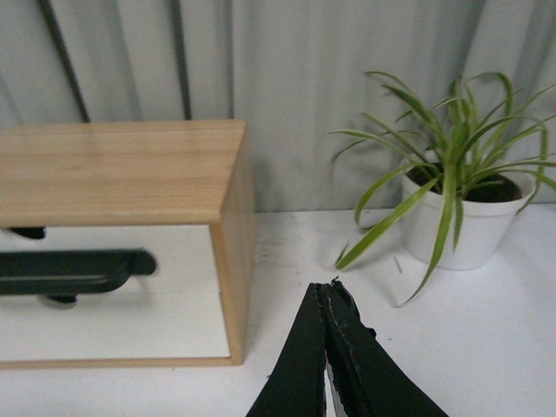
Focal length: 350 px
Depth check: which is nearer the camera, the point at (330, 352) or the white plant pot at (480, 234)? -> The nearer one is the point at (330, 352).
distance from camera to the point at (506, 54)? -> The point at (506, 54) sits about 48.9 cm away.
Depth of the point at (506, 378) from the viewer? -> I'd say 37.4 cm.
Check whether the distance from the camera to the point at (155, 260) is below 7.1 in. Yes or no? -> No
